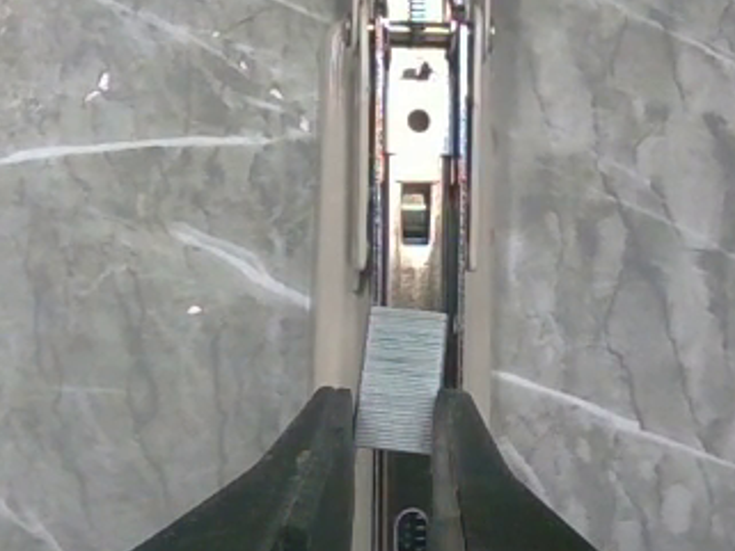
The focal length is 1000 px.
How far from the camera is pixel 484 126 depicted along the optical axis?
7.51 inches

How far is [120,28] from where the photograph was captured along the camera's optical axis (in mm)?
192

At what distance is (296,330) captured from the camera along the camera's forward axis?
0.196m

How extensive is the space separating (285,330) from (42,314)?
46 millimetres

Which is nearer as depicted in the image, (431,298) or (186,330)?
(431,298)

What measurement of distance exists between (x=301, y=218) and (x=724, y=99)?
89mm

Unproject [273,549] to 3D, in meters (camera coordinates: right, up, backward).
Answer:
(-0.008, -0.024, -0.086)

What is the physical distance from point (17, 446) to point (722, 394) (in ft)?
0.461

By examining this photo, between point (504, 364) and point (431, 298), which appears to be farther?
point (504, 364)

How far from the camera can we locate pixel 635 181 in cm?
19.8

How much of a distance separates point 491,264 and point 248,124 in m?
0.054

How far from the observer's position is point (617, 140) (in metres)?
0.198

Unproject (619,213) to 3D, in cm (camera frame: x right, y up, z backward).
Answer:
(5.1, 1.2, -19.8)

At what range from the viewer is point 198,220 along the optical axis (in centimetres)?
19.4

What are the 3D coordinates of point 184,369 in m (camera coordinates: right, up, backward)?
(-0.035, -0.018, -0.195)

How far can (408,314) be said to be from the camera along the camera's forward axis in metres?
0.156

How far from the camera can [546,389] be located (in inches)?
7.82

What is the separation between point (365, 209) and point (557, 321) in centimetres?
5.3

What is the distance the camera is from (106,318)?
0.194 metres

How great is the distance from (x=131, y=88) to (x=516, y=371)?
0.305 ft

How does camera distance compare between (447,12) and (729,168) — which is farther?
(729,168)
